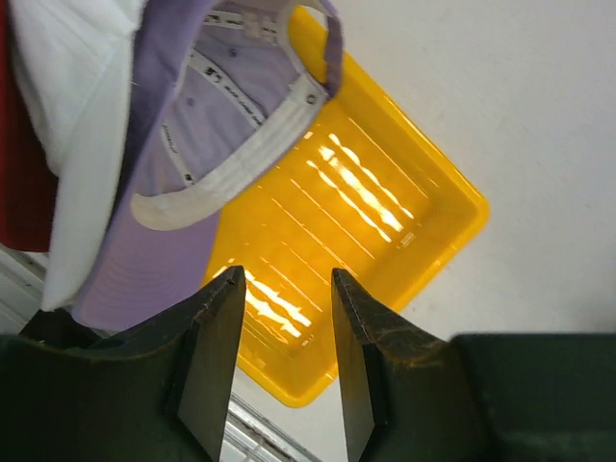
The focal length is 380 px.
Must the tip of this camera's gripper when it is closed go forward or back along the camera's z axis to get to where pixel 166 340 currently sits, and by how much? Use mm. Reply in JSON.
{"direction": "back", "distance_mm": 72}

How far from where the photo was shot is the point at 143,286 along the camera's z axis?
0.267 metres

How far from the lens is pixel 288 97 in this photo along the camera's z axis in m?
0.340

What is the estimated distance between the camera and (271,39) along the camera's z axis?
306mm

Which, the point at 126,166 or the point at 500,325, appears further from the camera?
the point at 500,325

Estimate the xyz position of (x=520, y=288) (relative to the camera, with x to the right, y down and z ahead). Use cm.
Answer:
(23.2, 5.7, 39.5)

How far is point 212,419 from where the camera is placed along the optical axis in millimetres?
99

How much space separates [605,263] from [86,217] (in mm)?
482

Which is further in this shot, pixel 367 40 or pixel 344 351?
pixel 367 40

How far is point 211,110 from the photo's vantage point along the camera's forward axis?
0.339 m

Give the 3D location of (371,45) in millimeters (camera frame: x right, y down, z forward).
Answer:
(66, -177, 351)

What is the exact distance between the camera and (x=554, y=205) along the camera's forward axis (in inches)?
15.16

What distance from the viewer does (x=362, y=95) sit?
1.005ft

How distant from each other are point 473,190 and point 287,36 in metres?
0.196

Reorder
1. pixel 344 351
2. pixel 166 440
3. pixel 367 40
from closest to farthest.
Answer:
1. pixel 166 440
2. pixel 344 351
3. pixel 367 40

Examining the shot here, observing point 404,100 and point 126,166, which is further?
point 404,100

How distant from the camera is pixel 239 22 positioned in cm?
29.4

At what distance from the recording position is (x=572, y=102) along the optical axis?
37.1 centimetres

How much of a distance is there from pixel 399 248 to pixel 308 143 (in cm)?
13.5

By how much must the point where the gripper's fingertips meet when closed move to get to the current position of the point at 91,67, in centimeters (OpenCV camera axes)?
(-9.0, -9.3, 2.1)

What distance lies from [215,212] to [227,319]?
23.6cm

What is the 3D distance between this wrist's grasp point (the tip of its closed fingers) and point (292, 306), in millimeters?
236

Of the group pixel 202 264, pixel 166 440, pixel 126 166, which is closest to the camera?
pixel 166 440

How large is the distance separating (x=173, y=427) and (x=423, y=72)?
0.371 metres

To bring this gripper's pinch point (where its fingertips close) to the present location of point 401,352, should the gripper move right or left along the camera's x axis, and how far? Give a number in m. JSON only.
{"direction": "right", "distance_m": 0.023}

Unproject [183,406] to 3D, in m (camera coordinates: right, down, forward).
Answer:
(-0.024, 0.035, 0.076)

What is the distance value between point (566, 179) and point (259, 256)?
1.055 feet
